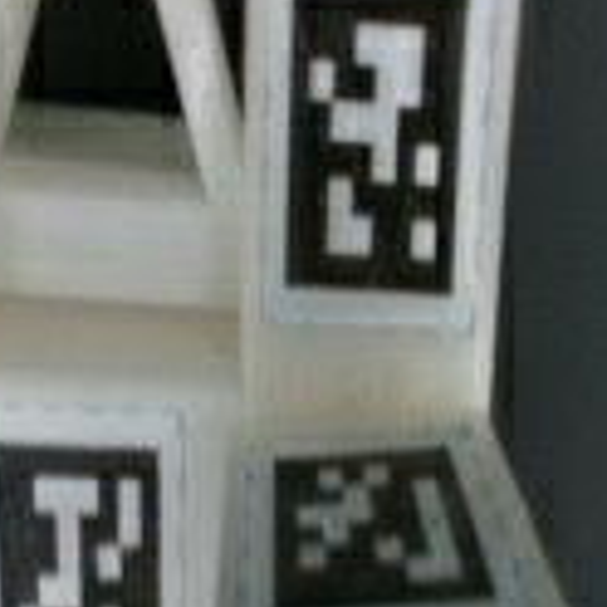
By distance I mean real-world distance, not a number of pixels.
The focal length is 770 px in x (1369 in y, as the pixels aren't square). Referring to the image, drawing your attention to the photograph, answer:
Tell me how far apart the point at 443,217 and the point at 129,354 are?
0.040 m

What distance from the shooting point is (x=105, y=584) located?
0.323 ft

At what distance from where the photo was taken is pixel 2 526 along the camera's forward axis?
0.097 m

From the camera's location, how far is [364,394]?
94mm

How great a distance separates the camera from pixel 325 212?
91 millimetres

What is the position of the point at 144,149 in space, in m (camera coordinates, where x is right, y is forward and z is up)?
(-0.022, 0.108, 0.012)

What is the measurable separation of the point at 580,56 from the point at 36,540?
14.3cm

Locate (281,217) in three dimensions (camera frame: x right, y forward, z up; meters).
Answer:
(-0.003, 0.091, 0.006)

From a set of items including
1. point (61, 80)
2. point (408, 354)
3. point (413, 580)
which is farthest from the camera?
point (61, 80)

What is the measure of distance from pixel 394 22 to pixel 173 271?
0.034 m

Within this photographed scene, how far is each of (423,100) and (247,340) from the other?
0.086 feet

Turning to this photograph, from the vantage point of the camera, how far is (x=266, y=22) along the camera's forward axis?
0.087 meters

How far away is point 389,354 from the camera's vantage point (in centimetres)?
9.4

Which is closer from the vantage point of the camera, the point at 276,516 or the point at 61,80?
the point at 276,516

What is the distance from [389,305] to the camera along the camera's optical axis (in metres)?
0.093

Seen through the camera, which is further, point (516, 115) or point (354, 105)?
point (516, 115)

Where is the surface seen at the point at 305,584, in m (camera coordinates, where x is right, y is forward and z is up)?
(0.000, 0.069, -0.014)

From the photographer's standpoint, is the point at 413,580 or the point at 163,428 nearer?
the point at 413,580

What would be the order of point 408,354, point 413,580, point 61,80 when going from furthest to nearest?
point 61,80
point 408,354
point 413,580

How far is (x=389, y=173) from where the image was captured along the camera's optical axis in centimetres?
9.0

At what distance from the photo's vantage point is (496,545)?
7.2cm

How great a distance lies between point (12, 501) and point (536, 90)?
5.37 inches
